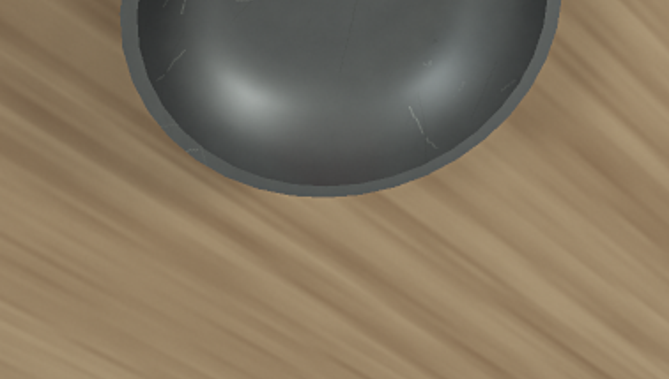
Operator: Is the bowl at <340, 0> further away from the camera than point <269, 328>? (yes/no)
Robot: No
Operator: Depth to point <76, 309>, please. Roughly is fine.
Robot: Roughly 31 centimetres from the viewpoint.
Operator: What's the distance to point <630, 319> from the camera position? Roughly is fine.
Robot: Looks like 35 centimetres.
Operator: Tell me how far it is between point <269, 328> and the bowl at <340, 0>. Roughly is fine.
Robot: About 9 centimetres.
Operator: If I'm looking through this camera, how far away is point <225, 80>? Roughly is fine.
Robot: Roughly 27 centimetres from the viewpoint.
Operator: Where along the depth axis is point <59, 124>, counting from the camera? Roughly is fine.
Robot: It's 28 centimetres away.
